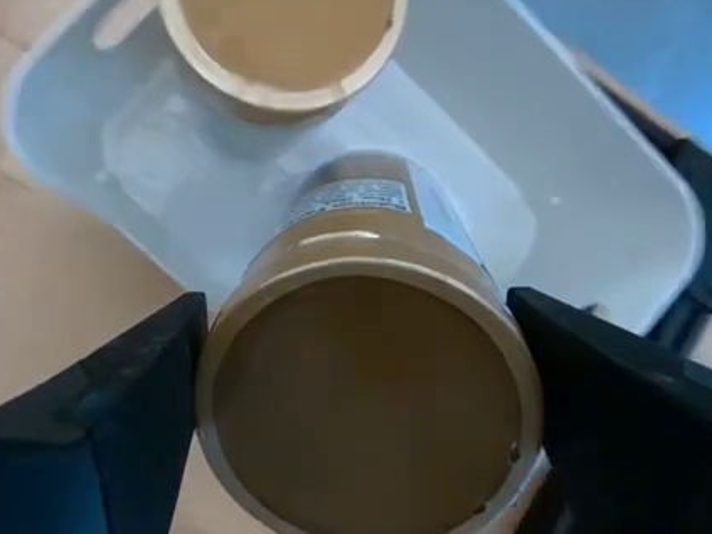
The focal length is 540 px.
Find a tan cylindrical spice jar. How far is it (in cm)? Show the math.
Location: (371, 388)
Opposite edges: (207, 342), (524, 342)
Size in pixels = 524 - 207 = 317 px
Physical size ≈ 4.9 cm
Depth = focal length · physical size / size in pixels = 540 · 4.9 / 317 = 8.3 cm
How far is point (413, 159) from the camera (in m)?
0.25
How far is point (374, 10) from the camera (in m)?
0.13
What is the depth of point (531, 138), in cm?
23.6
